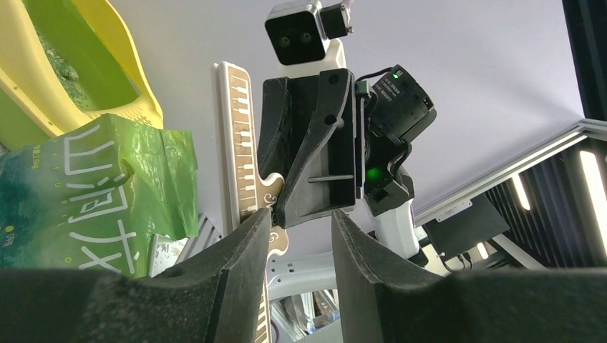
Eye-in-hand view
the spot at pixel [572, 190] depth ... 109.1 inches.
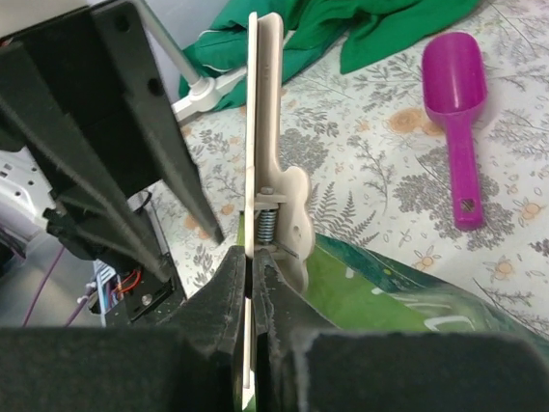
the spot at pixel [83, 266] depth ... 25.9 inches.
